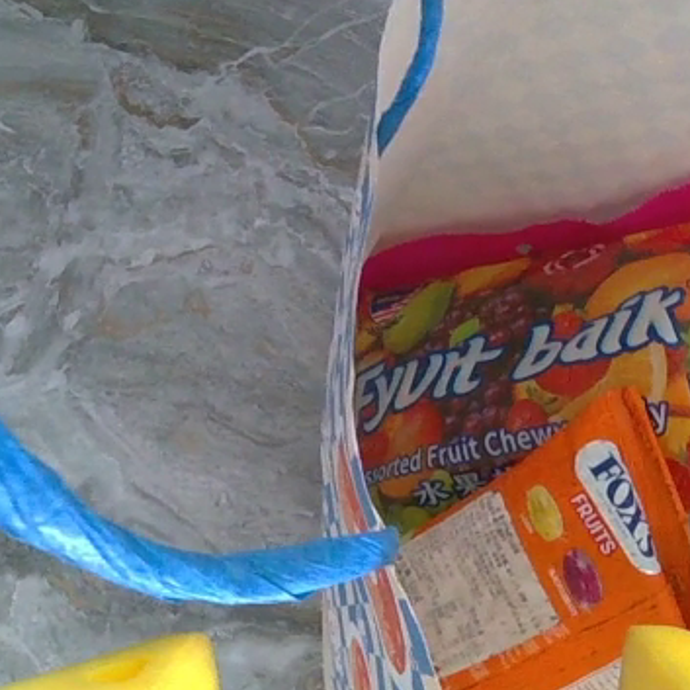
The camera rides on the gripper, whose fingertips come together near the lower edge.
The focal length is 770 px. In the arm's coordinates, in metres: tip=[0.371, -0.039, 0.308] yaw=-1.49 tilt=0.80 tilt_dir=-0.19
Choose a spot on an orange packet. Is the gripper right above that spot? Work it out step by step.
Orange packet: at (532, 581)
Spot straight below the gripper: (256, 645)
Error right in the image ~ 0.080 m
Error up in the image ~ 0.022 m
Image right, in the arm's axes = (cos(yaw), sin(yaw)) = (cos(-1.49), sin(-1.49)) = (0.081, -0.997)
Image up, in the arm's axes = (-sin(yaw), cos(yaw)) = (0.997, 0.081)
Move = error right * image right + error up * image up = 0.080 * (0.081, -0.997) + 0.022 * (0.997, 0.081) = (0.028, -0.078) m
Target = tip + move = (0.371, -0.039) + (0.028, -0.078) = (0.399, -0.117) m
Length of the move = sqrt(0.028**2 + (-0.078)**2) = 0.083 m
Lined up (within 0.02 m)? 0.083 >= 0.02, so no
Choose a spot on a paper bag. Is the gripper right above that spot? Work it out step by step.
Paper bag: at (622, 53)
Spot straight below the gripper: (256, 645)
Error right in the image ~ 0.091 m
Error up in the image ~ 0.179 m
Image right, in the arm's axes = (cos(yaw), sin(yaw)) = (cos(-1.49), sin(-1.49)) = (0.081, -0.997)
Image up, in the arm's axes = (-sin(yaw), cos(yaw)) = (0.997, 0.081)
Move = error right * image right + error up * image up = 0.091 * (0.081, -0.997) + 0.179 * (0.997, 0.081) = (0.186, -0.076) m
Target = tip + move = (0.371, -0.039) + (0.186, -0.076) = (0.557, -0.115) m
Length of the move = sqrt(0.186**2 + (-0.076)**2) = 0.201 m
Lined up (within 0.02 m)? 0.201 >= 0.02, so no
